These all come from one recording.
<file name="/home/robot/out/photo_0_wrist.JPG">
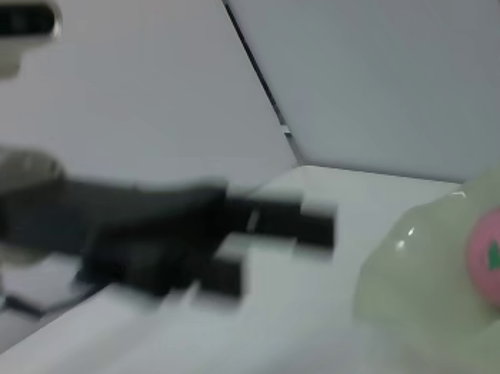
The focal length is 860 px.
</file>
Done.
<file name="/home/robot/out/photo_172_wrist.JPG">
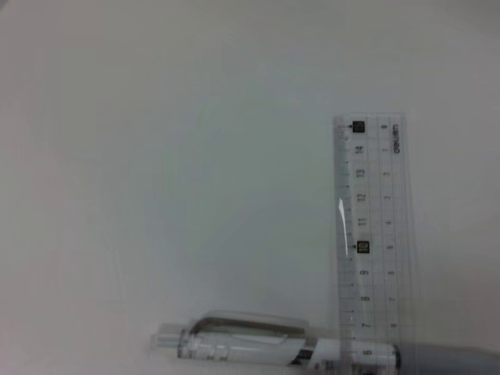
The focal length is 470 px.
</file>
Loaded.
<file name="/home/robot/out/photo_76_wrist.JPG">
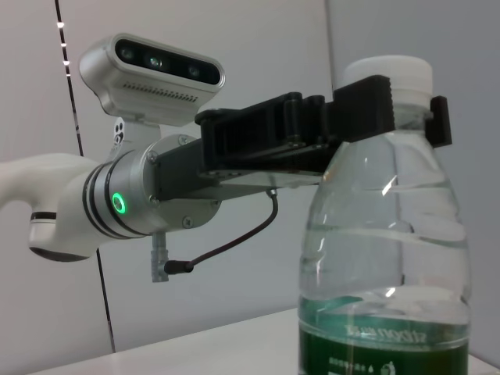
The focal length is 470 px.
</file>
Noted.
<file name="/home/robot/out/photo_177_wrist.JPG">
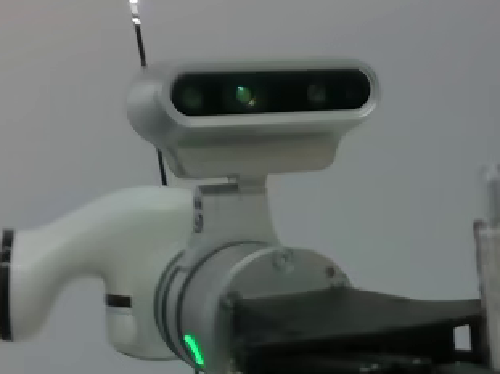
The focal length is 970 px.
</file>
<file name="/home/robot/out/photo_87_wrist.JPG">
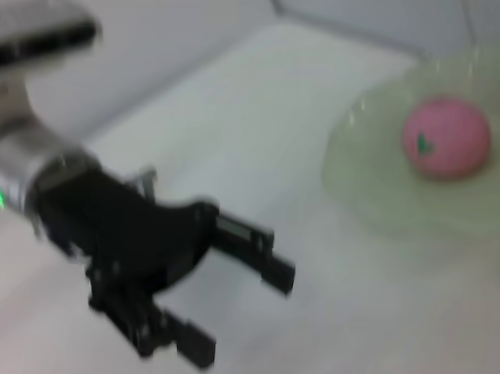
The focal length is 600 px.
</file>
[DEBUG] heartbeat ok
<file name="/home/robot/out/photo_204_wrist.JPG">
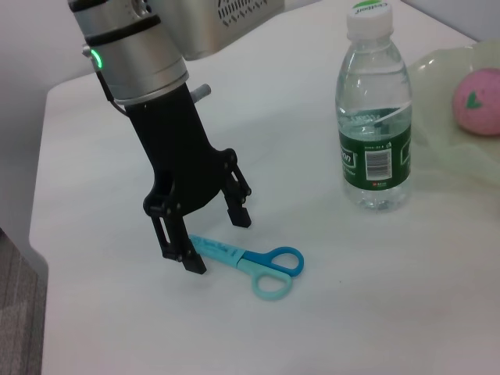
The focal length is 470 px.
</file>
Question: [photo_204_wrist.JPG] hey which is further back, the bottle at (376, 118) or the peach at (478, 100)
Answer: Of the bottle at (376, 118) and the peach at (478, 100), the more remote from the camera is the peach.

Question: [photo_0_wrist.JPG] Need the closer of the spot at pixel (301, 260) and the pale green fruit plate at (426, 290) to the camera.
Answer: Looking at the spot at pixel (301, 260) and the pale green fruit plate at (426, 290), the camera sits closer to the pale green fruit plate at (426, 290).

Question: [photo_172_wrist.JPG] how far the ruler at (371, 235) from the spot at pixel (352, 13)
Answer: Taking depth into account, the ruler at (371, 235) and the spot at pixel (352, 13) are 94 millimetres apart.

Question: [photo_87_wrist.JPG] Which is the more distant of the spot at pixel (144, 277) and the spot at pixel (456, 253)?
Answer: Depth comparison of the spot at pixel (144, 277) and the spot at pixel (456, 253): the farther is the spot at pixel (456, 253).

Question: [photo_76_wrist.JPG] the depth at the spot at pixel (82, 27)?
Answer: The scene depth at the spot at pixel (82, 27) is 669 millimetres.

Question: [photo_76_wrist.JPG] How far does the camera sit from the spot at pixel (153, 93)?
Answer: The image puts the spot at pixel (153, 93) at a depth of 260 millimetres.

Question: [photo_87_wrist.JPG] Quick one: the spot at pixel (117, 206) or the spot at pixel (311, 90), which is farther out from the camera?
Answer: Ranking the spot at pixel (311, 90) and the spot at pixel (117, 206) by depth, the farther comes out as the spot at pixel (311, 90).

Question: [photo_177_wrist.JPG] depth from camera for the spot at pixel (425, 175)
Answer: In camera coordinates, the spot at pixel (425, 175) has a depth of 872 millimetres.

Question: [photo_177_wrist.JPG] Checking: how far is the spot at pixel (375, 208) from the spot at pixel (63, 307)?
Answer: The straight-line distance between the spot at pixel (375, 208) and the spot at pixel (63, 307) is 286 millimetres.

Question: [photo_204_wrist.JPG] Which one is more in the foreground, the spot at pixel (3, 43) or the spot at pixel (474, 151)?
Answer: Of the spot at pixel (3, 43) and the spot at pixel (474, 151), the camera is closer to the spot at pixel (474, 151).

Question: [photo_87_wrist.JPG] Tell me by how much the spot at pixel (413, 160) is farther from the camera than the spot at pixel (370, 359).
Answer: From the camera, the spot at pixel (413, 160) is more distant than the spot at pixel (370, 359) by 82 millimetres.

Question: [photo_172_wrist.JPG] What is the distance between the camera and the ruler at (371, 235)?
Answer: The ruler at (371, 235) is at a depth of 194 millimetres.

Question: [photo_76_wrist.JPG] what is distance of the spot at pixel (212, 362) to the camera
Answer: The spot at pixel (212, 362) lies at roughly 635 millimetres from the camera.

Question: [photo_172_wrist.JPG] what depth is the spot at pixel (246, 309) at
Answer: The spot at pixel (246, 309) lies at roughly 191 millimetres from the camera.

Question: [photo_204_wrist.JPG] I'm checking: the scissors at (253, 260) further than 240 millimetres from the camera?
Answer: yes

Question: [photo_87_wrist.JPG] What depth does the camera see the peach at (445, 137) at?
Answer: The scene depth at the peach at (445, 137) is 449 millimetres.

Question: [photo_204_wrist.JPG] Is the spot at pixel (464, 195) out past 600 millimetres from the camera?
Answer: no

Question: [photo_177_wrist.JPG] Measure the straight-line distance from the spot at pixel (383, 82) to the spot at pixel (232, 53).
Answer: The straight-line distance between the spot at pixel (383, 82) and the spot at pixel (232, 53) is 135 millimetres.

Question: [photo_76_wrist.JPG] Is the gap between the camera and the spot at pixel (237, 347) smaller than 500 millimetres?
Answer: no

